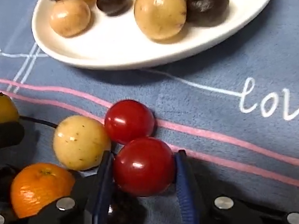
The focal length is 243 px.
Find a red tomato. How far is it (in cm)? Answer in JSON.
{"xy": [144, 166], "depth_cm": 10.8}
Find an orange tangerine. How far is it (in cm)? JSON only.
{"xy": [40, 188], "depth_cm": 12.2}
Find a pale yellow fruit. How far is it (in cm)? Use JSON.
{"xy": [81, 141], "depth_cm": 14.2}
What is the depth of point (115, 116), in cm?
14.9
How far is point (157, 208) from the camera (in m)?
0.13
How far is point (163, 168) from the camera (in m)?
0.11
